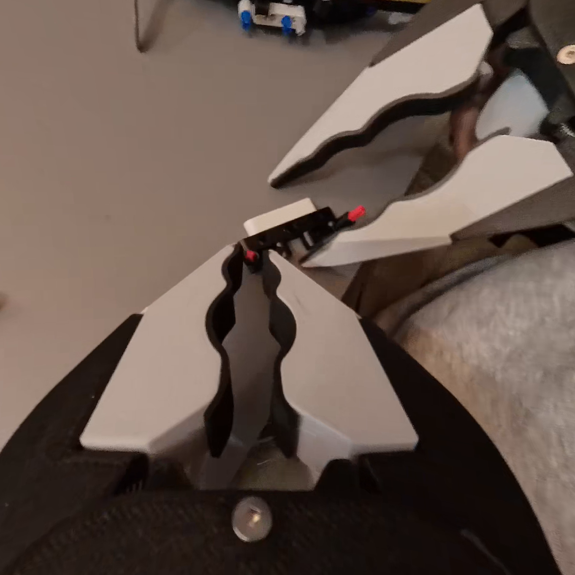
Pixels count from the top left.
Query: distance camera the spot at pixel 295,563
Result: Approximately 46 millimeters.
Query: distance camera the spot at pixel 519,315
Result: Approximately 179 millimeters.
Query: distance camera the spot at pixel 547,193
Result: Approximately 127 millimeters.
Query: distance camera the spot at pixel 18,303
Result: Approximately 125 millimeters.
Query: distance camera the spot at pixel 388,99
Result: Approximately 143 millimeters.
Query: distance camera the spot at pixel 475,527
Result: Approximately 56 millimeters.
